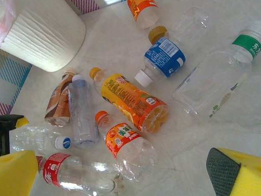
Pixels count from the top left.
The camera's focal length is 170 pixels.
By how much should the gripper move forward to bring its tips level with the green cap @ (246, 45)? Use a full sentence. Counting only the direction the gripper points, the green cap @ (246, 45) is ahead of the jaw tips by 174 millimeters.
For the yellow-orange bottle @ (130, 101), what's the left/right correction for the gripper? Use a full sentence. I need to move sideways to line up with the yellow-orange bottle @ (130, 101), and the move is 16 millimeters right.
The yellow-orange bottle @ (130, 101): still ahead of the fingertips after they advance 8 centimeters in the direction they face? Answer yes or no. Yes.
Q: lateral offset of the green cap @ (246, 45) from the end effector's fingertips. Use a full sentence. Lining my fingers up with the green cap @ (246, 45) takes a sideways move of 175 millimeters right.
